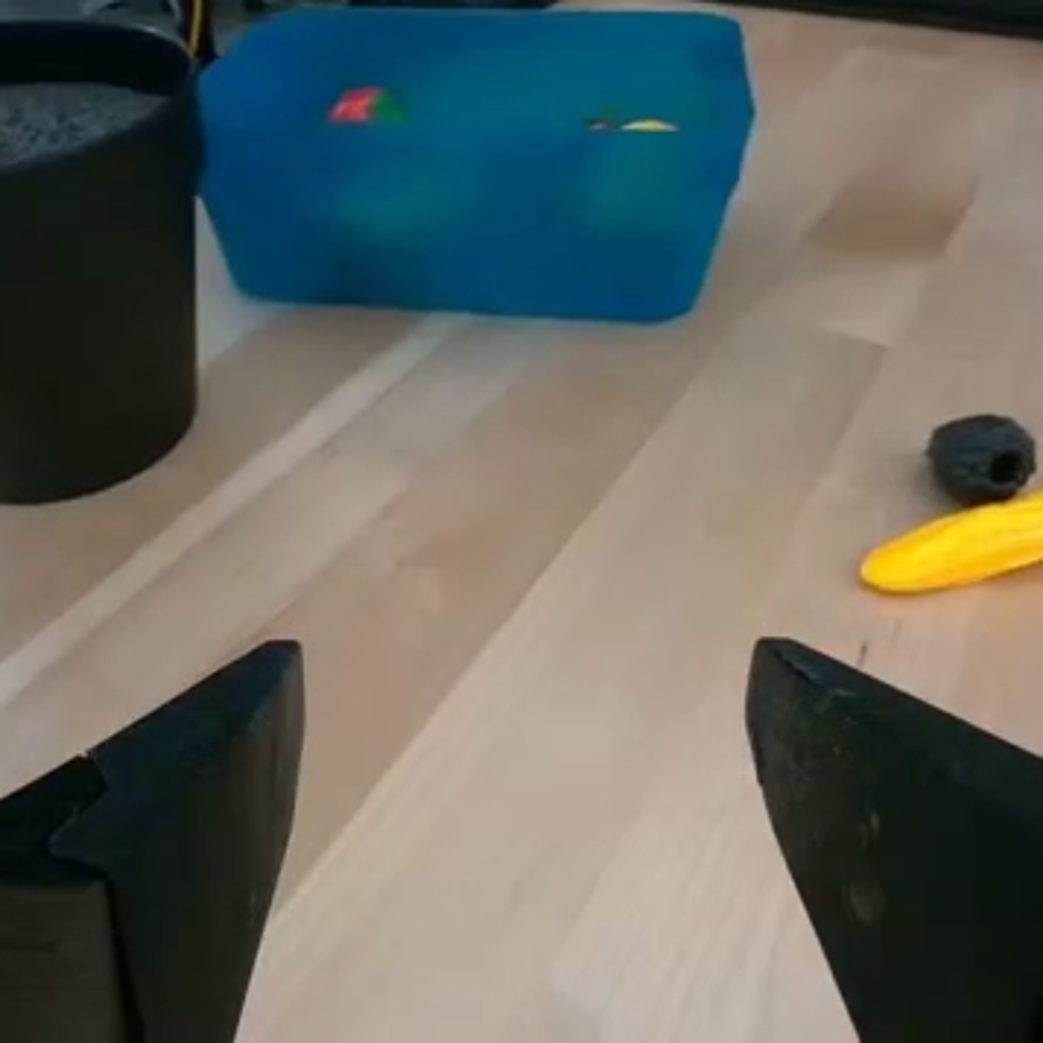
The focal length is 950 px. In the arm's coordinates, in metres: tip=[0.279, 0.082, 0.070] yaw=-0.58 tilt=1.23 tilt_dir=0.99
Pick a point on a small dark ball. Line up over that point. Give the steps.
Small dark ball: pixel (980, 448)
Where the gripper would land: (479, 1000)
Error right in the picture ≈ 0.131 m
Error up in the picture ≈ 0.122 m
Picture right, in the arm's axes = (cos(yaw), sin(yaw)) = (cos(-0.58), sin(-0.58)) = (0.836, -0.548)
Picture up, in the arm's axes = (-sin(yaw), cos(yaw)) = (0.548, 0.836)
Move = error right · picture right + error up · picture up = 0.131 · (0.836, -0.548) + 0.122 · (0.548, 0.836) = (0.176, 0.030) m
Target = tip + move = (0.279, 0.082) + (0.176, 0.030) = (0.455, 0.112) m
Distance to move = √(0.176² + 0.030²) = 0.179 m
Lined up already (within 0.02 m)? 0.179 ≥ 0.02, so no
